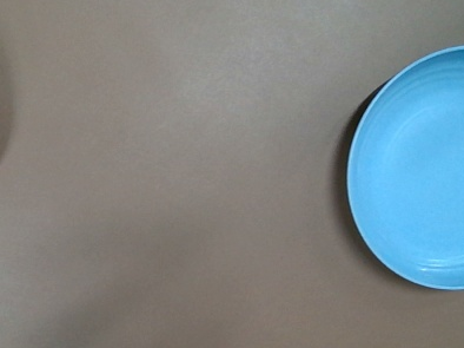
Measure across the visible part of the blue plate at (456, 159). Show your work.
Real span ~ 19.6 cm
Edge pixels: (456, 47), (456, 288)
Apparent span = 288 - 47 = 241 px
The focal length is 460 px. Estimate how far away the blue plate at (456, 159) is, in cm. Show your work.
Distance from the camera = focal length * real span / apparent span = 460 * 19.6 / 241 = 37.4 cm
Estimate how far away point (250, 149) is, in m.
0.384
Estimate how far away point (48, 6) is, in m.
0.360
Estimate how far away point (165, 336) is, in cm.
40.8
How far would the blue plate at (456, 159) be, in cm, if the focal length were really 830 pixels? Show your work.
Distance from the camera = focal length * real span / apparent span = 830 * 19.6 / 241 = 67.5 cm
